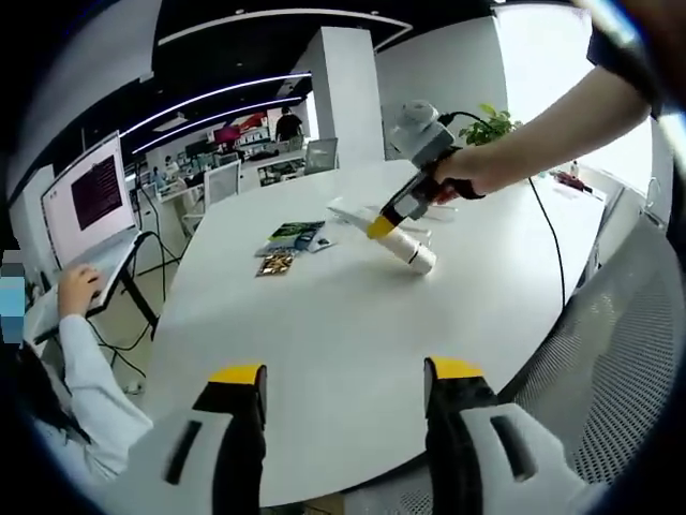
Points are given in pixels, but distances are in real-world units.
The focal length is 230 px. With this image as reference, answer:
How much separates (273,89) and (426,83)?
4.161 meters

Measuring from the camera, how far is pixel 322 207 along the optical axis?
0.645 metres

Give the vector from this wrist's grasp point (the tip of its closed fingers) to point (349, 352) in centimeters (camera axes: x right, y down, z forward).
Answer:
(0.5, 5.6, 11.4)

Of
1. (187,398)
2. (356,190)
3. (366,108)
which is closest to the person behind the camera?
(187,398)

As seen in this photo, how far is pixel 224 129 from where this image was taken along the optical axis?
152.78 inches

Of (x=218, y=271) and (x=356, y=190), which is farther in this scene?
(x=356, y=190)

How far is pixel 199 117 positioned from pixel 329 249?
20.635 ft

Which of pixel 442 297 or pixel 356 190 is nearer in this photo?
pixel 442 297

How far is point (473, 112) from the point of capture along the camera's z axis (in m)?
2.025

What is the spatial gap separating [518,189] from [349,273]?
81.0 cm

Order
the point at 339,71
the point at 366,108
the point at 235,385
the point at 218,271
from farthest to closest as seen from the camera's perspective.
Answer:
the point at 366,108 → the point at 339,71 → the point at 218,271 → the point at 235,385

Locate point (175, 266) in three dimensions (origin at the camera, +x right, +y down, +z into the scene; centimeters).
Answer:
(-195.0, 10.2, 201.5)

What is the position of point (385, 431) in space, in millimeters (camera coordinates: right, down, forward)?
(34, 155, 156)

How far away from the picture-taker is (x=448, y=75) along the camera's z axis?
2.022 meters

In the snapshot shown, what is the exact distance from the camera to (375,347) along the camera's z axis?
0.240 meters

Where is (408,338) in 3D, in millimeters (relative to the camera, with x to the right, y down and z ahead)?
(71, 93, 243)

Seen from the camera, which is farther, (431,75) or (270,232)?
(431,75)

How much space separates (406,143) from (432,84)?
3.283 meters

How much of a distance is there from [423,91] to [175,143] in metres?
5.437

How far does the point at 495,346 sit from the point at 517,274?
0.536 ft

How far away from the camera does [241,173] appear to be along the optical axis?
205.9 cm

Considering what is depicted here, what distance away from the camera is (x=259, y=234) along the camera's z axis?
0.547 meters

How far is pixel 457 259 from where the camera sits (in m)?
0.359

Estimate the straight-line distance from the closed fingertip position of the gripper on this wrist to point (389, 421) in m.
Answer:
0.114

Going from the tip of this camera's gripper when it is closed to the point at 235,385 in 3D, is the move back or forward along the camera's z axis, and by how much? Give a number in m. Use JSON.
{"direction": "back", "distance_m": 0.048}

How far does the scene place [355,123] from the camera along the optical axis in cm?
264.5

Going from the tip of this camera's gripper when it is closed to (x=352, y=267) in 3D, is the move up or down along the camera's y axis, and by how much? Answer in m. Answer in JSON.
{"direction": "up", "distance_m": 0.034}
